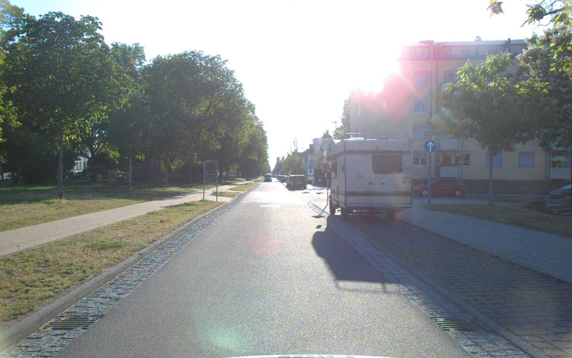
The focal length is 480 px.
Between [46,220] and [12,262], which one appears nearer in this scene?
[12,262]

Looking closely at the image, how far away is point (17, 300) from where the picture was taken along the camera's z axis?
5.81m

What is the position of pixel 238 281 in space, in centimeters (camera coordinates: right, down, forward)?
(-76, 147, 708)

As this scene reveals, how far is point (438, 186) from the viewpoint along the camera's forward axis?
1542 inches

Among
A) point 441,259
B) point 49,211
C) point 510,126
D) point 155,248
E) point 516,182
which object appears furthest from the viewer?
point 516,182

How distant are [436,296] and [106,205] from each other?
639 inches

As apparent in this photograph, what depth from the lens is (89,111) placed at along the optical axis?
774 inches

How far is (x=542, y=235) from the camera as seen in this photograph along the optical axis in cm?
1176

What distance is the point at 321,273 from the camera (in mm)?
7857

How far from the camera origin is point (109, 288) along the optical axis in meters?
6.82

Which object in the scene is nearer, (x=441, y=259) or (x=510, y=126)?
(x=441, y=259)

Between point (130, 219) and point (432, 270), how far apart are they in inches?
385

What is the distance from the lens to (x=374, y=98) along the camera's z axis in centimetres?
5260

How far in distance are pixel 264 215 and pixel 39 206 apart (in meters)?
7.79

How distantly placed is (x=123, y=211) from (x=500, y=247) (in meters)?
13.0

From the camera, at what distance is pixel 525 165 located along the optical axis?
2006 inches

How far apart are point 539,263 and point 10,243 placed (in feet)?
32.1

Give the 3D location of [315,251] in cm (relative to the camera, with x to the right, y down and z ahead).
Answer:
(51, 149, 993)

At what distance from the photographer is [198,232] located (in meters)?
12.9

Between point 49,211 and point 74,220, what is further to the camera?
point 49,211

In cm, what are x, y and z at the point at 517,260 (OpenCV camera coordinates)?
(407, 145, 865)

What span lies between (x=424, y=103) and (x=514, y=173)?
11.7 metres

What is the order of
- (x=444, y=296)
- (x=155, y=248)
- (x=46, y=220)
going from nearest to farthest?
(x=444, y=296) < (x=155, y=248) < (x=46, y=220)
